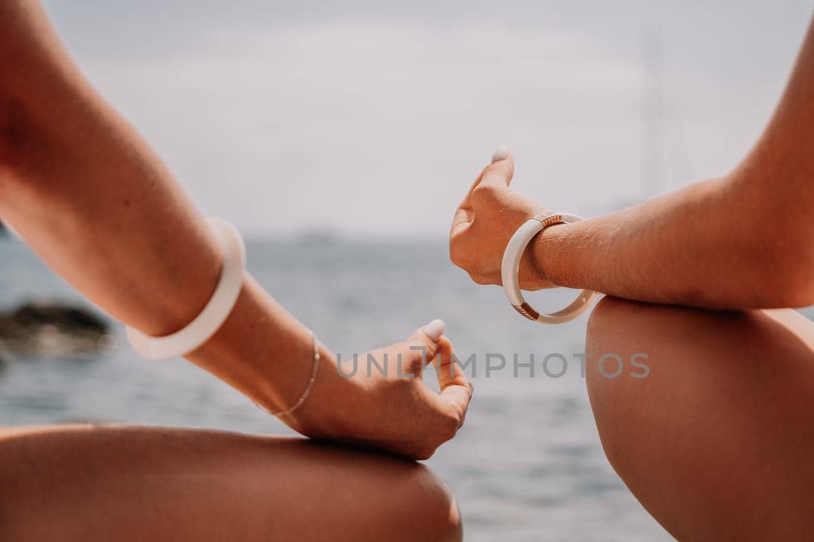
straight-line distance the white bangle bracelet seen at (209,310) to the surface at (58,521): 12.7 cm
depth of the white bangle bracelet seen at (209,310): 71.6 cm
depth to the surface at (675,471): 70.6 cm
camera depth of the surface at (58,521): 68.6 cm
